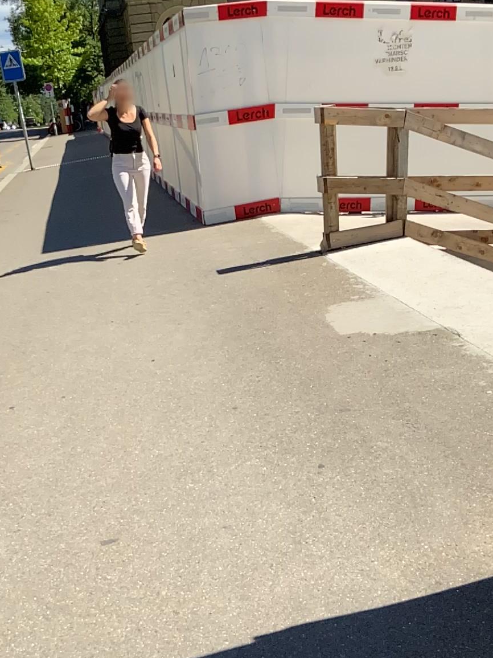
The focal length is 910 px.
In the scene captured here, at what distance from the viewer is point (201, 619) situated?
7.95 ft

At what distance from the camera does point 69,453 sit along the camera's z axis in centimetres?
364

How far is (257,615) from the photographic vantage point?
242 centimetres

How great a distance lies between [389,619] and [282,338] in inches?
102

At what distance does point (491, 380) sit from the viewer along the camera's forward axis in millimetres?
3902

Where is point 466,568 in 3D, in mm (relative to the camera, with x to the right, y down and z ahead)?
(608, 665, 2536)

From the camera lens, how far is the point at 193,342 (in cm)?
493

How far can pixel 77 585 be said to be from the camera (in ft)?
8.75

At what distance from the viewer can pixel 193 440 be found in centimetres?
364

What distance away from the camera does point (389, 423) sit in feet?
11.7

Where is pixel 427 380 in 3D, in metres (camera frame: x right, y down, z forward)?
(0.78, 0.23, 3.98)

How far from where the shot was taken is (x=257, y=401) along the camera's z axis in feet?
13.0

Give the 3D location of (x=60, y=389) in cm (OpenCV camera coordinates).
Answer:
(-91, 30, 441)
